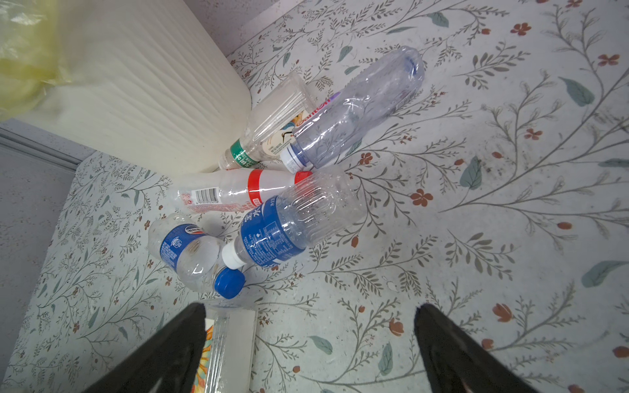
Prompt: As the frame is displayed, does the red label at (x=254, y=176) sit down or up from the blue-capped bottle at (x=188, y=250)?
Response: up

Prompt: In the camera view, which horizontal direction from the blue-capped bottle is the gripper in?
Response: right

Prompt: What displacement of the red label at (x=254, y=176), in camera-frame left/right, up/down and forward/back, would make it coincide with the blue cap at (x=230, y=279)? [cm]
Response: left: 2; down: 11; back: 3

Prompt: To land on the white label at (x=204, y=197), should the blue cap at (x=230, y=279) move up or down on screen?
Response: up

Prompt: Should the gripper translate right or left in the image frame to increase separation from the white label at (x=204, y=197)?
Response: right

